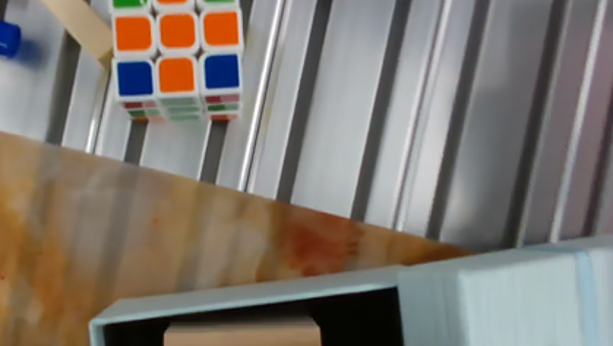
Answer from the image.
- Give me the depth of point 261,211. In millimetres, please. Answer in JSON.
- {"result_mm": 333}
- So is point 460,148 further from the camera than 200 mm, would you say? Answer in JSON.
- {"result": true}
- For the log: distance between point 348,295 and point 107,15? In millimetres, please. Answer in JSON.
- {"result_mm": 183}
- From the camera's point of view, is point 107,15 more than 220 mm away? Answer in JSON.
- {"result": true}
